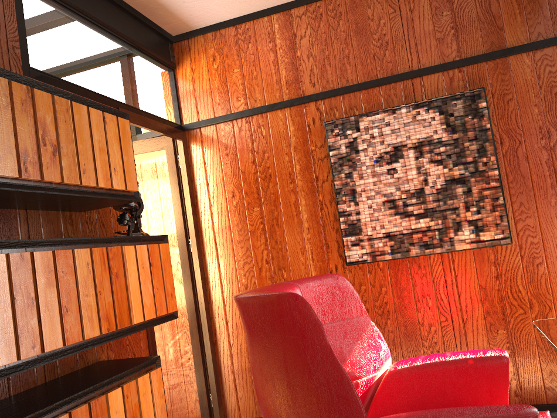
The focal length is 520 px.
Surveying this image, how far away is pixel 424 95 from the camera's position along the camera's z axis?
3011 millimetres

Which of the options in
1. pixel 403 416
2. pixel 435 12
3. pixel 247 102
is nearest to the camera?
pixel 403 416

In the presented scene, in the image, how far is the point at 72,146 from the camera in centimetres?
186

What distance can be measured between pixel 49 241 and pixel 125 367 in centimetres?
64

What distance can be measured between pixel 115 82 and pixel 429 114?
1743 millimetres

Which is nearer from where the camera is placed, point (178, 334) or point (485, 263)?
point (485, 263)

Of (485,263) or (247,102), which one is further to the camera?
(247,102)

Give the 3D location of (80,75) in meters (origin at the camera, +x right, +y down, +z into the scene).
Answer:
(-0.96, -0.65, 2.53)

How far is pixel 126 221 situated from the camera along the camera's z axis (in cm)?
230

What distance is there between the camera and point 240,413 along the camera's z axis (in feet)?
10.8

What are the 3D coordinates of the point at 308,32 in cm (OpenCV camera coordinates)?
(19, -109, 323)

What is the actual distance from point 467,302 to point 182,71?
2.30 m

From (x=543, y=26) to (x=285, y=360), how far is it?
252cm

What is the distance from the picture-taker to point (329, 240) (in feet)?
10.3

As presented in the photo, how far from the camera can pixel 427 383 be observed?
159cm

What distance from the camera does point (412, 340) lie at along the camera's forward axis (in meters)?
2.99

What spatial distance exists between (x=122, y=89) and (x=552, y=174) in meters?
2.38

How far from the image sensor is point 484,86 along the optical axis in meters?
2.92

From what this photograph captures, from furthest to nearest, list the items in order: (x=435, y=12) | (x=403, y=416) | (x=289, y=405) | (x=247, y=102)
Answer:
1. (x=247, y=102)
2. (x=435, y=12)
3. (x=289, y=405)
4. (x=403, y=416)

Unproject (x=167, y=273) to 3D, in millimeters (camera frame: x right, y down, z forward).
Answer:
(-500, 290, 2335)

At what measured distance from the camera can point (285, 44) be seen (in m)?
3.28

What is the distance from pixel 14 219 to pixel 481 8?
2620mm

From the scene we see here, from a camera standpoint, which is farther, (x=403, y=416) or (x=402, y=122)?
(x=402, y=122)
